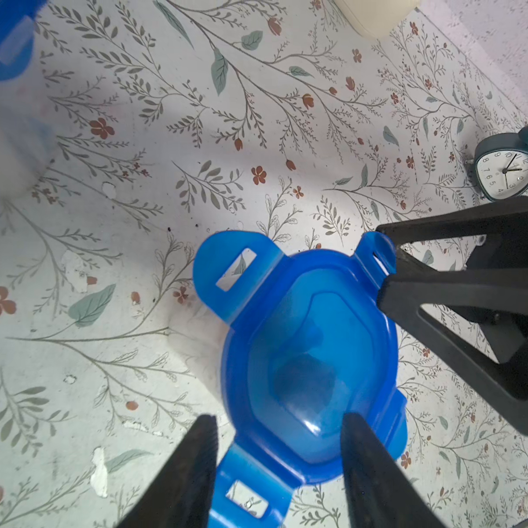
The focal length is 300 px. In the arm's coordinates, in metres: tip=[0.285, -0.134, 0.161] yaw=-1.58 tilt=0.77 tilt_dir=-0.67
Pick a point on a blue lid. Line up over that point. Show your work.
Blue lid: pixel (310, 365)
Going straight down, the gripper lands at: (286, 428)
Offset right in the image ≈ 0.022 m
Offset up in the image ≈ 0.013 m
Image right, in the arm's axes = (cos(yaw), sin(yaw)) = (cos(-1.58), sin(-1.58)) = (-0.009, -1.000)
Image up, in the arm's axes = (-sin(yaw), cos(yaw)) = (1.000, -0.009)
Move = offset right * image right + offset up * image up = 0.022 * (-0.009, -1.000) + 0.013 * (1.000, -0.009) = (0.013, -0.022) m
Goal = tip + move = (0.285, -0.134) + (0.013, -0.022) = (0.298, -0.156) m
Distance to move = sqrt(0.013^2 + (-0.022)^2) = 0.026 m
Lined up before the move (within 0.02 m)? 0.026 >= 0.02, so no
